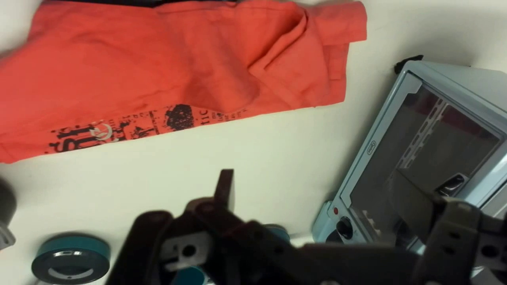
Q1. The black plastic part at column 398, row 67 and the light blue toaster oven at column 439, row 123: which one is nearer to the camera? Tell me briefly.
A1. Closer: the light blue toaster oven

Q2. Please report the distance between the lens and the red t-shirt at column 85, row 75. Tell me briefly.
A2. The depth is 30.4 centimeters.

